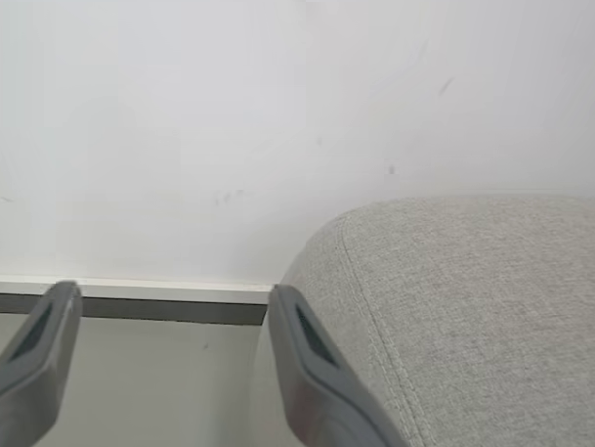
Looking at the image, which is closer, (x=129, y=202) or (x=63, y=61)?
(x=63, y=61)

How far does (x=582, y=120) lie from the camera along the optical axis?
632 millimetres

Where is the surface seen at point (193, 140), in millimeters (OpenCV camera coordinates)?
(-124, -101, 567)

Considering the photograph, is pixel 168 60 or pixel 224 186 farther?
pixel 224 186

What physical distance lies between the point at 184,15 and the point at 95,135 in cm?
17.0

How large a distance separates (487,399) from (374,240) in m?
0.14

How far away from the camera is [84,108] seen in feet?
1.73

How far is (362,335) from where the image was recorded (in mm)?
268

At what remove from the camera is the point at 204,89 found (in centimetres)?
54.0

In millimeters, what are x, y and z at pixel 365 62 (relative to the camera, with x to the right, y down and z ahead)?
(68, -172, 556)

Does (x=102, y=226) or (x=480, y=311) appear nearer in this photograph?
(x=480, y=311)

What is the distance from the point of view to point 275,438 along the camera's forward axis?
31.3 centimetres

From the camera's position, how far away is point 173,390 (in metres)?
0.59

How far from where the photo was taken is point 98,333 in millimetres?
656

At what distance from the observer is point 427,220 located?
0.34 metres

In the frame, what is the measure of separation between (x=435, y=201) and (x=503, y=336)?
0.14m

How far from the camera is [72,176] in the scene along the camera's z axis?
1.851 ft

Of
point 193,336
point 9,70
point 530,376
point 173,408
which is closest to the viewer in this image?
point 530,376

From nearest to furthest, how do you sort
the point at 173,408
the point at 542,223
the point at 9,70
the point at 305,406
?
1. the point at 305,406
2. the point at 542,223
3. the point at 9,70
4. the point at 173,408

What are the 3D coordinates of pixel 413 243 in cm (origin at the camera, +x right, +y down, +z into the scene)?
(6.8, 1.2, 31.7)

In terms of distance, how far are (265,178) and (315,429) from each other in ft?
1.76

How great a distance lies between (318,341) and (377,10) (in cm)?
50.5

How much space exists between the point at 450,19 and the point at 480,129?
0.438 ft
